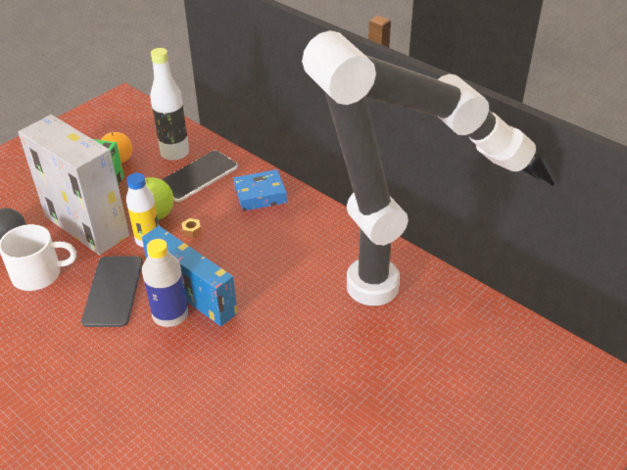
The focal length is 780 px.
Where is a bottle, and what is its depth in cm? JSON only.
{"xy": [168, 110], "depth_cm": 151.7}
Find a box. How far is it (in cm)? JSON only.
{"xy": [75, 183], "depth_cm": 129.3}
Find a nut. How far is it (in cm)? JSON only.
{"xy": [191, 228], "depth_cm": 141.9}
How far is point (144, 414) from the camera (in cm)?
114.5
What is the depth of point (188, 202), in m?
1.500
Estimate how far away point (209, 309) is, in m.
1.264
